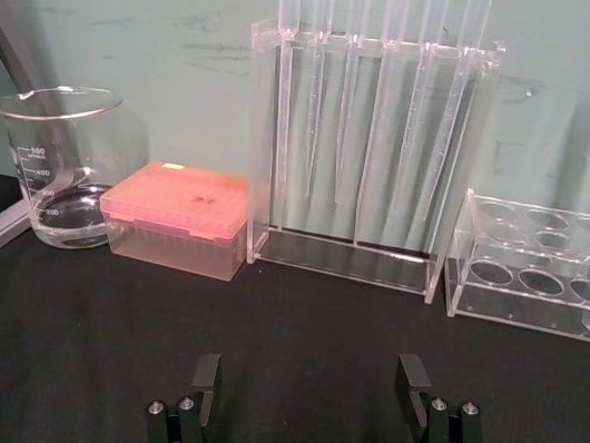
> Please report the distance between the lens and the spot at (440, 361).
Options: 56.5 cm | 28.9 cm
28.9 cm
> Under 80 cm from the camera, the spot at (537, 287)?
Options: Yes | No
Yes
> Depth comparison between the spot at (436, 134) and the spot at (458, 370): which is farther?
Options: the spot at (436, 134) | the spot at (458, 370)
the spot at (436, 134)
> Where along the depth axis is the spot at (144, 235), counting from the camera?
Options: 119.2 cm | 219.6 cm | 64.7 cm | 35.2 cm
35.2 cm
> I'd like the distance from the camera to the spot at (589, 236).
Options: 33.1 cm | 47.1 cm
33.1 cm
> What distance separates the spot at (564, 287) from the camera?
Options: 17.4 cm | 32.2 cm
32.2 cm
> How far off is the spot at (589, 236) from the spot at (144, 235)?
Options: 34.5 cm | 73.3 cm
34.5 cm
